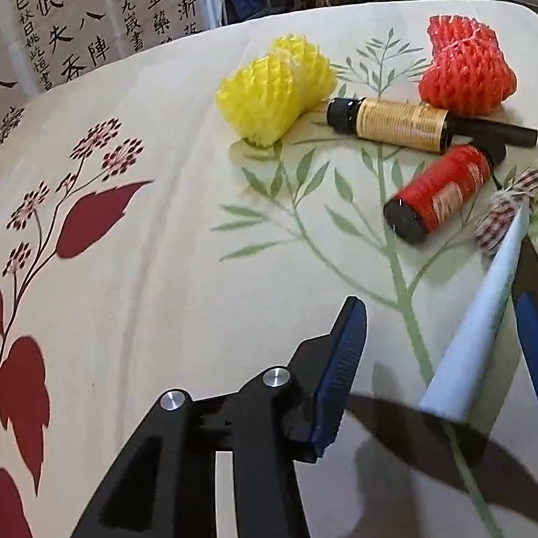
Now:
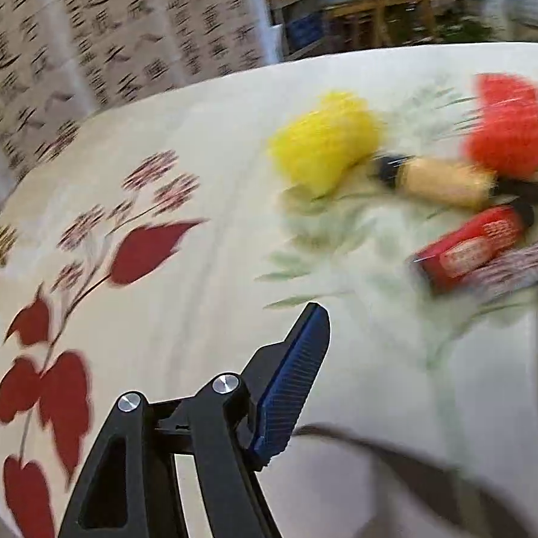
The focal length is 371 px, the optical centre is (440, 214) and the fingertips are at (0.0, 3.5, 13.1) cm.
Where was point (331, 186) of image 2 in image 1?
[282, 133]
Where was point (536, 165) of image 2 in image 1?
[492, 103]
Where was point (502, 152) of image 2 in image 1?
[458, 91]
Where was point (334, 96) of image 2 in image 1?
[283, 42]
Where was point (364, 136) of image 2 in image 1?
[315, 81]
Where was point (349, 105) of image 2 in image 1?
[299, 50]
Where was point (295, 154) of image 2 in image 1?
[244, 101]
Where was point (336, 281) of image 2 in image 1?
[294, 226]
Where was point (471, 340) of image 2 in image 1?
[440, 274]
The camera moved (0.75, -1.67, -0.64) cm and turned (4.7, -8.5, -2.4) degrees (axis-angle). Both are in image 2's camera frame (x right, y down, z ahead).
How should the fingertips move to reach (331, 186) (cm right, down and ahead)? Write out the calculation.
Match in image 1: (282, 133)
Lens distortion: too large to triangulate
Depth ≈ 21.9 cm
Right of the camera ≈ -6.7 cm
Down from the camera ≈ -1.7 cm
Offset = (right, down, depth) - fingertips = (-6.7, -1.7, 21.9) - (0.0, 3.5, 13.1) = (-6.7, -5.2, 8.8) cm
Would the fingertips close on that exact spot? no
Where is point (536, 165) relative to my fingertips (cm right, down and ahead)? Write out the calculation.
Match in image 1: (492, 103)
Lens distortion: too large to triangulate
Depth ≈ 20.0 cm
Right of the camera = (x - centre x) × depth / focal length = (536 - 440) × 20.0 / 371 = 5.2 cm
Down from the camera = (y - centre y) × depth / focal length = (165 - 214) × 20.0 / 371 = -2.6 cm
Offset = (right, down, depth) - fingertips = (5.2, -2.6, 20.0) - (0.0, 3.5, 13.1) = (5.2, -6.1, 6.9) cm
Would the fingertips close on that exact spot? no
